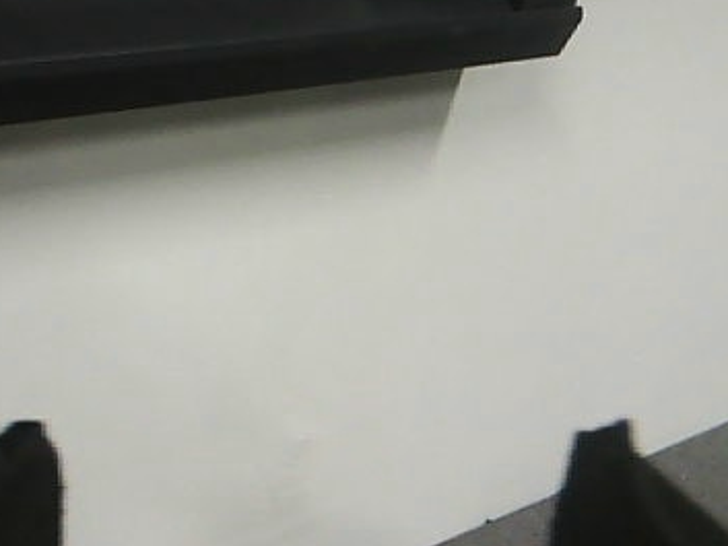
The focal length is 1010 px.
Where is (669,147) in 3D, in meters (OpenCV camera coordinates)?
(0.187, -0.078, 0.633)

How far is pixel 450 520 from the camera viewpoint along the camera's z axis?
62.0cm

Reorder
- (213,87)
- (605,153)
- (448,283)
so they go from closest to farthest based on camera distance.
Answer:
(213,87)
(448,283)
(605,153)

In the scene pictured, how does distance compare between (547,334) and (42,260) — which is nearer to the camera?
(42,260)

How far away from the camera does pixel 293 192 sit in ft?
1.61

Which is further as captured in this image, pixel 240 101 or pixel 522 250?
pixel 522 250

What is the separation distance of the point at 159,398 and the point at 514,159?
0.767ft

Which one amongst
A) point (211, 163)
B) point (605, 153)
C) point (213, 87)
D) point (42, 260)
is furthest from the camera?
point (605, 153)

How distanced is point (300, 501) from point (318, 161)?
0.18 metres

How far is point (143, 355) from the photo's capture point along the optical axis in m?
0.47

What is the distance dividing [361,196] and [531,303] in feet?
0.48

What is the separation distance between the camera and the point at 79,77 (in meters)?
0.34

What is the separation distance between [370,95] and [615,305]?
240mm

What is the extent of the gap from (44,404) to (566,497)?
0.37m

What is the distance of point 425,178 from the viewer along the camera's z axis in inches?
21.04

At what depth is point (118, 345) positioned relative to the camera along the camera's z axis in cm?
46.0

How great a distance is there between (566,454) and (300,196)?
27.8 cm

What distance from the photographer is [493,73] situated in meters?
0.54

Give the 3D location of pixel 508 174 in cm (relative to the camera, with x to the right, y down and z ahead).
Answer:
(8.0, -5.5, 56.7)

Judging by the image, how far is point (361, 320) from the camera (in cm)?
53.7

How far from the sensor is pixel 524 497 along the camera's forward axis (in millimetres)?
654

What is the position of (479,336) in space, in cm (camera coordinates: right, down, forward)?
(6.6, 3.6, 58.9)
